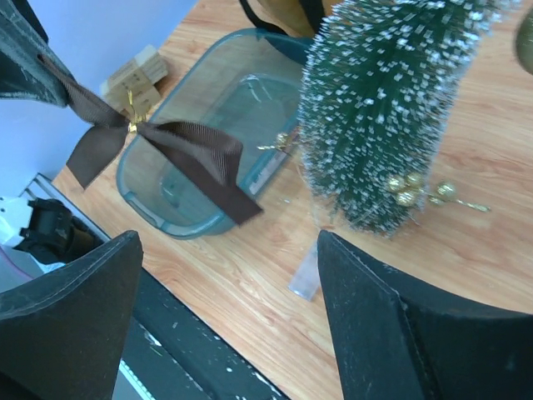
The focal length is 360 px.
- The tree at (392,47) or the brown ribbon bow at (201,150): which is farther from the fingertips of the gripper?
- The tree
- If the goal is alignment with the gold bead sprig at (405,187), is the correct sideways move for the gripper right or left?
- Right
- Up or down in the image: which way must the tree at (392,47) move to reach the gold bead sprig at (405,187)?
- Down
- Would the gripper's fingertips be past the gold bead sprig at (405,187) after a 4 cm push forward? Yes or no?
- No
